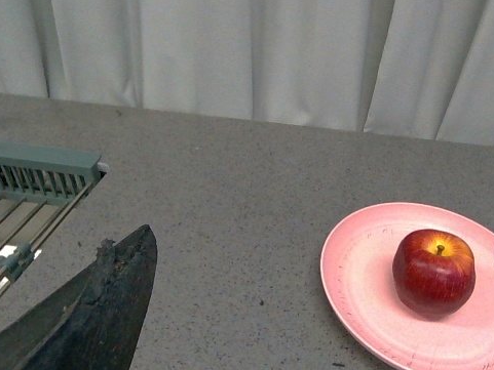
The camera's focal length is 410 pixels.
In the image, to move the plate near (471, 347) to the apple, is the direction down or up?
up
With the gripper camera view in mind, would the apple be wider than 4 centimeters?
yep
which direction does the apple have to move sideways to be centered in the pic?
left
